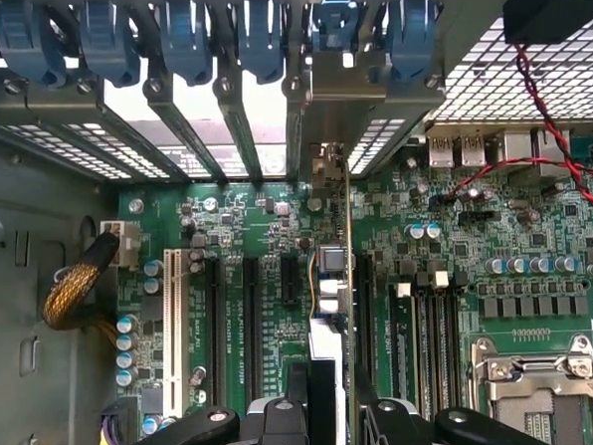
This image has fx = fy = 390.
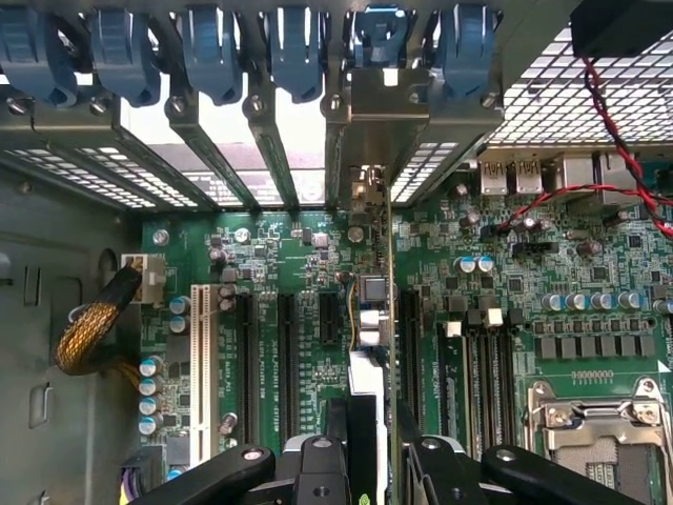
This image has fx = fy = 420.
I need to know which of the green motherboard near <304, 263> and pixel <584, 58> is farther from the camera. the green motherboard near <304, 263>
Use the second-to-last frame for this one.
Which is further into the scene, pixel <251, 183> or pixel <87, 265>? pixel <251, 183>
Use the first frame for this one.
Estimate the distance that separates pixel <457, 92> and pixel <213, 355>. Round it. 18 cm
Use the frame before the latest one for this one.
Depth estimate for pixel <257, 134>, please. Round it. 15 cm
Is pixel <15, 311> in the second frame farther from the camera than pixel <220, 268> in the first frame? nope
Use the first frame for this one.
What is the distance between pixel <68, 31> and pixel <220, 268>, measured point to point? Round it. 14 cm
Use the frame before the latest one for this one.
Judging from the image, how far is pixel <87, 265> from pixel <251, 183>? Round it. 10 cm
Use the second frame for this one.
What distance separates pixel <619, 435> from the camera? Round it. 20 cm
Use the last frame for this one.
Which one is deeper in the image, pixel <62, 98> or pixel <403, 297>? pixel <403, 297>
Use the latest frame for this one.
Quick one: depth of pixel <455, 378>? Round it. 21 cm
